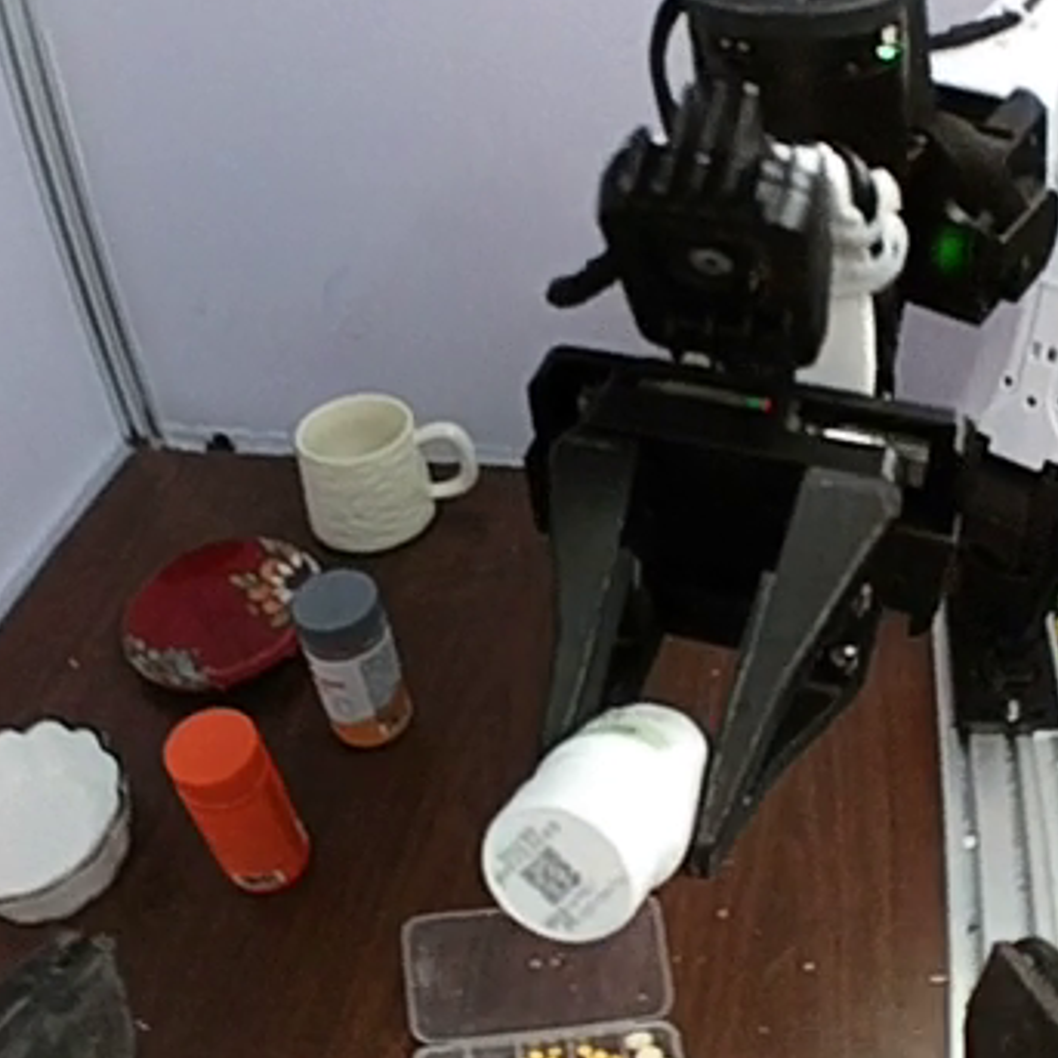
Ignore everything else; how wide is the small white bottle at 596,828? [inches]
Just about 1 in.
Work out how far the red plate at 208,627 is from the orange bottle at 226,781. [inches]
I get 10 in.
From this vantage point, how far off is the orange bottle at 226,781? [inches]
Estimated at 19 in.
